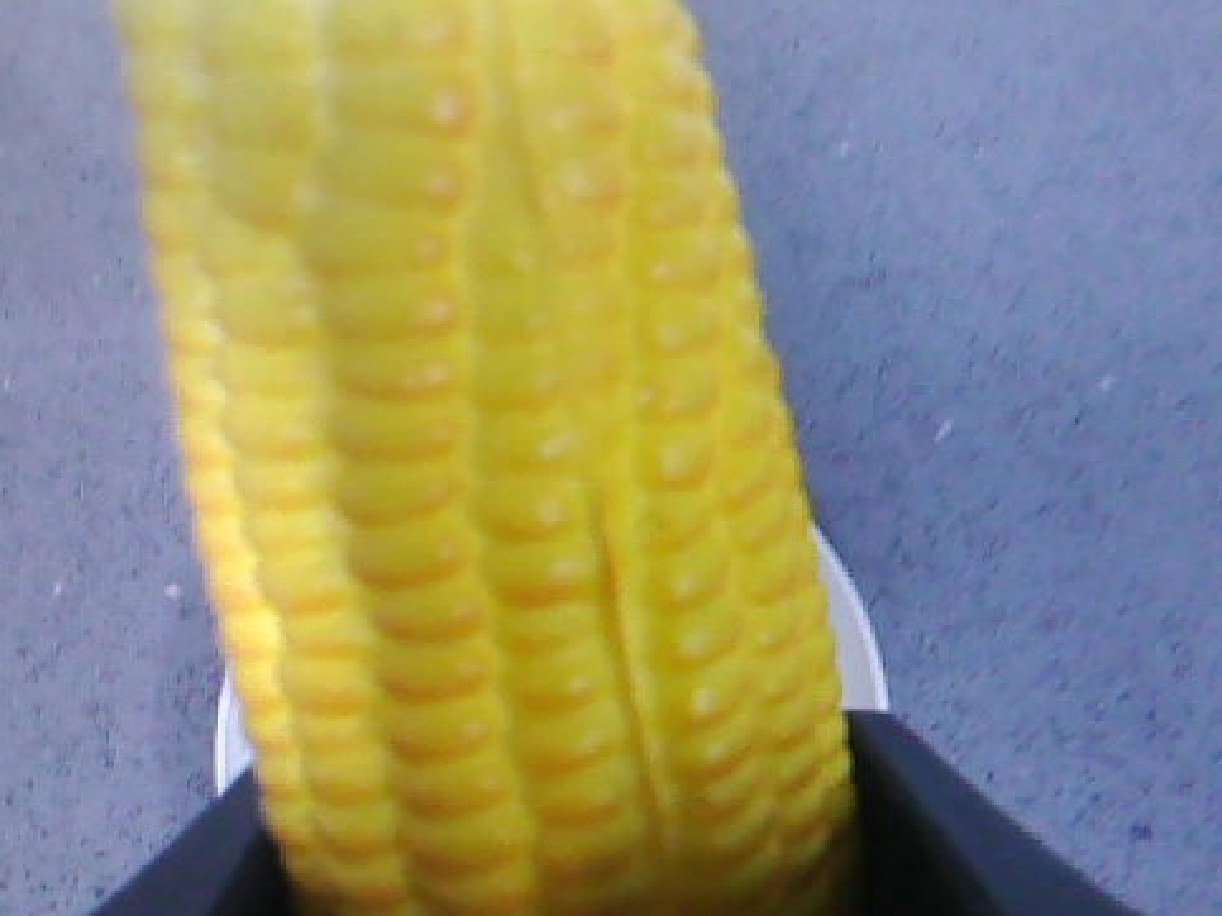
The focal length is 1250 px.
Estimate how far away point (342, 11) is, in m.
0.078
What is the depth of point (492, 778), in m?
0.088
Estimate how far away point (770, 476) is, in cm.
9.4
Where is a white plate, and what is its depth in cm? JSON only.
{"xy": [858, 666], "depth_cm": 35.0}
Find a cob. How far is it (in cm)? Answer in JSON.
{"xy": [494, 466], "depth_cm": 8.4}
